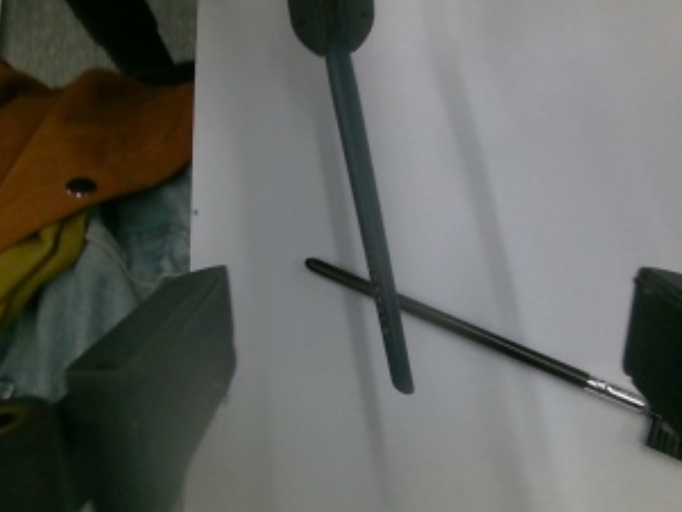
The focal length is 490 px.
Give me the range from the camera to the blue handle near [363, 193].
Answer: 151 millimeters
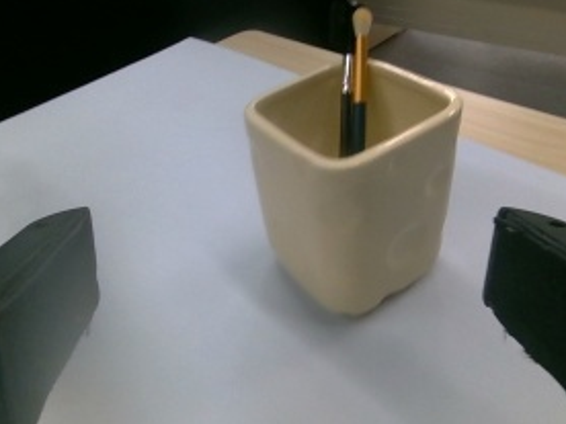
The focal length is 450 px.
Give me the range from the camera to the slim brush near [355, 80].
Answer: 241 millimeters
